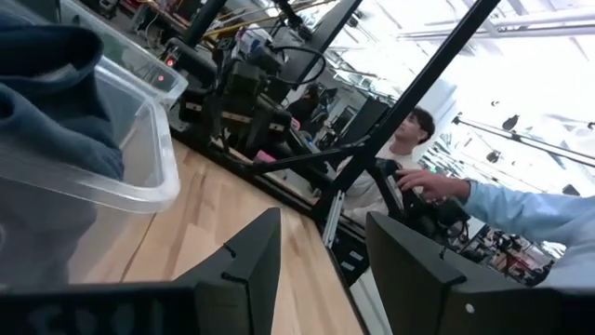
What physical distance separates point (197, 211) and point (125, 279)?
0.199 meters

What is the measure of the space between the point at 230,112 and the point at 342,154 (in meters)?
0.353

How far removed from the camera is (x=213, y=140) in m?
0.759

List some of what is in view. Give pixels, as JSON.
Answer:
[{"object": "light-blue sleeve", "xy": [530, 209]}, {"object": "person", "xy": [419, 130]}]

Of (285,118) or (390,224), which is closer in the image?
(390,224)

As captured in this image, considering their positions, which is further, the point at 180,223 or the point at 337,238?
the point at 337,238

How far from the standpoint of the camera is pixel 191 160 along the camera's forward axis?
25.33 inches

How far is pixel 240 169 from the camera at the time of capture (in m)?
0.747

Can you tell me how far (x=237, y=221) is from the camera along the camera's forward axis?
1.794ft

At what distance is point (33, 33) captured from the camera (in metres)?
0.212

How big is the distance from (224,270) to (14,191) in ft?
0.589

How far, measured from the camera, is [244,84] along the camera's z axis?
0.495m

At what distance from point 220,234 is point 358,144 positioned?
435mm

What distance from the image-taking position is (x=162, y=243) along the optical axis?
0.368m

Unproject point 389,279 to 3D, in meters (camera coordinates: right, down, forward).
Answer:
(0.026, 0.032, 0.086)

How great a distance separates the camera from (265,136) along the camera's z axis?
0.546 m

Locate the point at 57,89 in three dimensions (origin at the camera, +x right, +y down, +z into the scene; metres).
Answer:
(-0.179, -0.059, 0.219)

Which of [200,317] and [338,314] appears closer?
[200,317]
